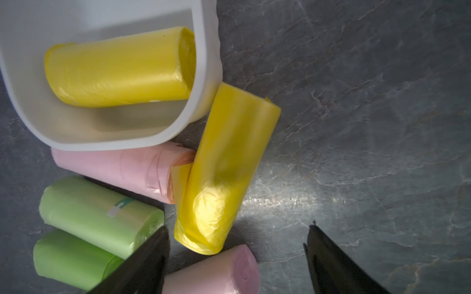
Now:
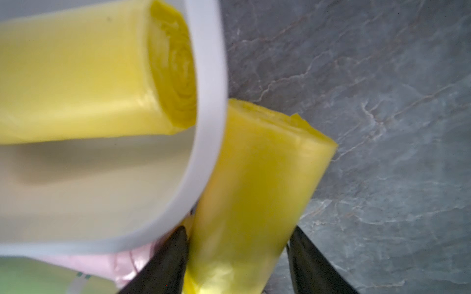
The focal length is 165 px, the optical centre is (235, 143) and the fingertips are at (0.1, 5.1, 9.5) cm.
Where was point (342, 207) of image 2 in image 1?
[303, 170]
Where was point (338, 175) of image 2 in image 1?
[299, 144]
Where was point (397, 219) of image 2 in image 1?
[346, 182]
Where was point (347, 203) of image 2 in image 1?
[307, 167]
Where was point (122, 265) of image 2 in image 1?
[151, 177]
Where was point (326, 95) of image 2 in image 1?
[287, 86]
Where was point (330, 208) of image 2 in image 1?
[294, 171]
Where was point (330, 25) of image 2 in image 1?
[287, 42]
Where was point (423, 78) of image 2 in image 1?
[350, 75]
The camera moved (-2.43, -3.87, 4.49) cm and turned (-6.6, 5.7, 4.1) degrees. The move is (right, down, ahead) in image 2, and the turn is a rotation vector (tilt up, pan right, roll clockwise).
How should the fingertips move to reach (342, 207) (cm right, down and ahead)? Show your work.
Match in image 1: (303, 170)
Lens distortion: small
With the camera's turn undone = (303, 170) rotated by (6.6, -5.7, -4.1) degrees = (285, 146)
Disparity in y = 146 - 207 = -61 px
Pixels from centre = 146 - 143 = 3 px
Depth = (focal length * move down - pixels from centre * move ahead) / disparity = (165 * (-3.87) - 3 * 4.49) / (-61) = (-638.55 - 13.47) / (-61) = -652.02 / (-61) = 10.7 cm
Right of the camera ~ 6.9 cm
Down from the camera ~ 3.9 cm
From the fingertips = (right, down, depth) - fingertips = (6.9, 3.9, 10.7) - (0.1, 5.1, 9.5) = (6.8, -1.2, 1.2) cm
Between the fingers? no
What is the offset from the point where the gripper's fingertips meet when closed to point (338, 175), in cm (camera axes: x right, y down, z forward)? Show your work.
Match in image 1: (299, 144)
Lens distortion: small
With the camera's turn undone = (299, 144) rotated by (6.6, -5.7, -4.1) degrees = (280, 121)
Disparity in x = 280 - 338 = -58 px
Pixels from centre = 280 - 235 = 45 px
Depth = (focal length * move right - pixels from centre * move ahead) / disparity = (165 * (-2.43) - 45 * 4.49) / (-58) = (-400.95 - 202.05) / (-58) = -603 / (-58) = 10.4 cm
Right of the camera = (x - centre x) * depth / focal length = (338 - 235) * 10.4 / 165 = 6.5 cm
Down from the camera = (y - centre y) * depth / focal length = (175 - 143) * 10.4 / 165 = 2.0 cm
From the fingertips = (right, down, depth) - fingertips = (6.5, 2.0, 10.4) - (0.1, 5.1, 9.5) = (6.4, -3.1, 0.9) cm
Between the fingers? no
